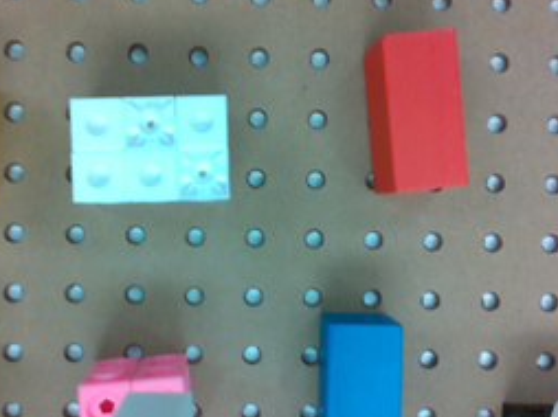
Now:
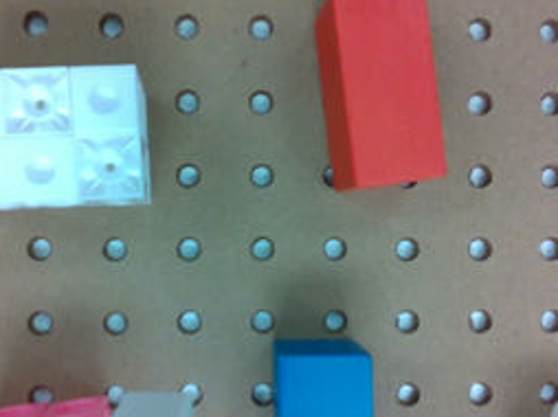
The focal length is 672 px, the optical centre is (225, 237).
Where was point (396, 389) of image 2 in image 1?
[419, 354]
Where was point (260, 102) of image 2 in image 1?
[316, 119]
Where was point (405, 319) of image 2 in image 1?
[428, 298]
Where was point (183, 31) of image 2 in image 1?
[255, 61]
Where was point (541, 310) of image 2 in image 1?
[541, 293]
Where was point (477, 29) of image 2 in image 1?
[497, 62]
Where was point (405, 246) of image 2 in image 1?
[431, 239]
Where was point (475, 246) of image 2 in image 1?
[489, 240]
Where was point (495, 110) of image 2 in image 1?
[509, 129]
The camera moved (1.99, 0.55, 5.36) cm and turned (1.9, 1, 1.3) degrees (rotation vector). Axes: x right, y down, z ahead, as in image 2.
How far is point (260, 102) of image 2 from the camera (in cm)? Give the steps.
Match in image 1: (316, 119)
Lens distortion: small
With the camera's turn undone = (316, 119) rotated by (-1.9, -1, -1.3) degrees = (301, 140)
Shift in x = 301 - 260 = 41 px
Pixels from centre = 301 - 225 = 76 px
Depth = (focal length * move right - pixels from centre * move ahead) / shift = (672 * 1.99 - 76 * 5.36) / 41 = (1337.28 - 407.36) / 41 = 929.92 / 41 = 22.7 cm
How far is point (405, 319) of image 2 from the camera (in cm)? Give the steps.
Match in image 1: (428, 298)
Lens distortion: small
With the camera's turn undone = (428, 298) rotated by (-1.9, -1, -1.3) degrees = (418, 316)
Shift in x = 418 - 405 = 13 px
Pixels from centre = 418 - 225 = 193 px
Depth = (focal length * move right - pixels from centre * move ahead) / shift = (672 * 1.99 - 193 * 5.36) / 13 = (1337.28 - 1034.48) / 13 = 302.8 / 13 = 23.3 cm
